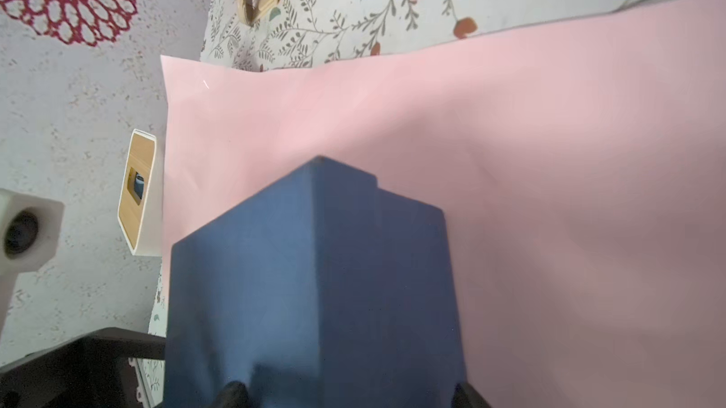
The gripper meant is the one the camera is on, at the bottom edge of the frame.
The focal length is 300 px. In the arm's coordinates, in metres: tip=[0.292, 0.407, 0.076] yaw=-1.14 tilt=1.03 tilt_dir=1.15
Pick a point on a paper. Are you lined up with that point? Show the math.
Paper: at (577, 200)
Where the gripper would land if lowered vertically: (348, 400)
Error right in the image: about 0.058 m
Error up in the image: about 0.058 m
Image right, in the arm's axes = (cos(yaw), sin(yaw)) = (cos(-1.14), sin(-1.14)) = (0.418, -0.909)
Image up, in the arm's axes = (-sin(yaw), cos(yaw)) = (0.909, 0.418)
Move = error right * image right + error up * image up = 0.058 * (0.418, -0.909) + 0.058 * (0.909, 0.418) = (0.077, -0.028) m
New position = tip + move = (0.292, 0.407) + (0.077, -0.028) = (0.369, 0.379) m
Distance to move = sqrt(0.077^2 + (-0.028)^2) = 0.082 m
Lined up (within 0.02 m)? 0.082 >= 0.02, so no
